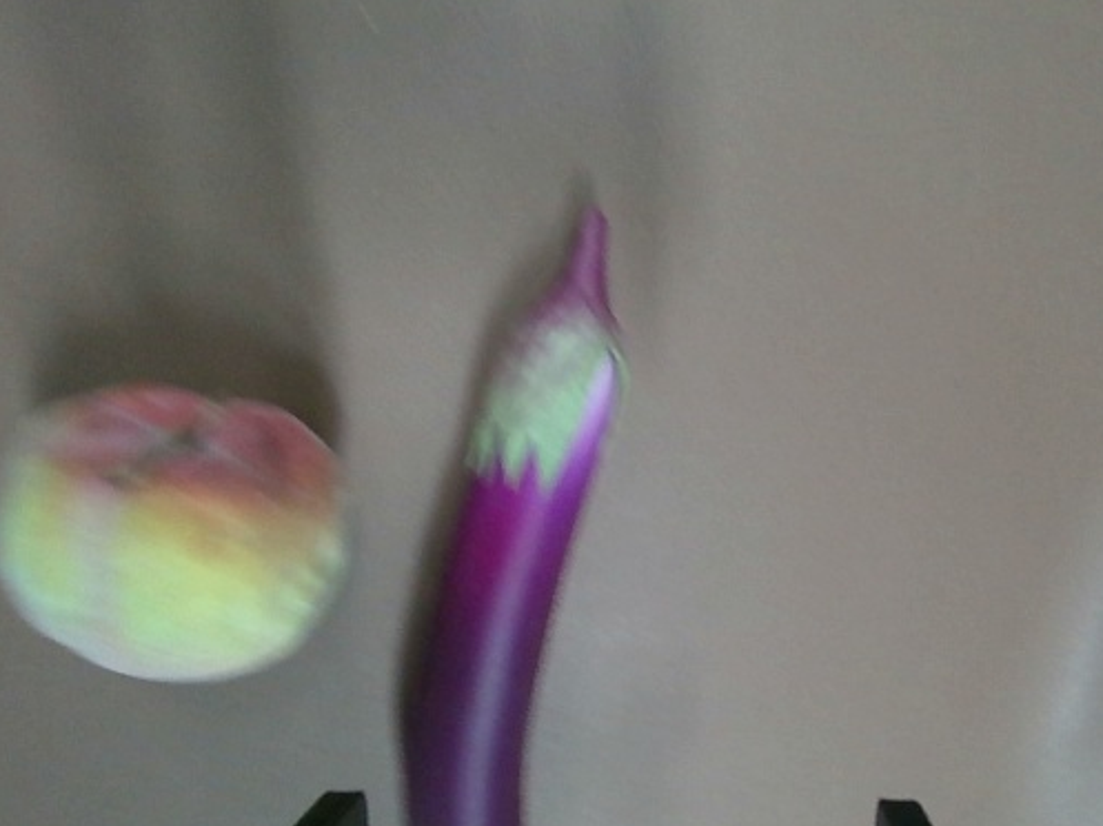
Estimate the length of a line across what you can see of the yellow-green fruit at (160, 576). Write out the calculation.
True size ≈ 7.1 cm
Edge pixels: (142, 679), (193, 394)
Size in the image = sqrt((193 - 142)^2 + (679 - 394)^2) = 290 px
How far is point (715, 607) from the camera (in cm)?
30.6
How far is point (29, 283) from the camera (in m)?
0.223
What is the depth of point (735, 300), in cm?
26.8
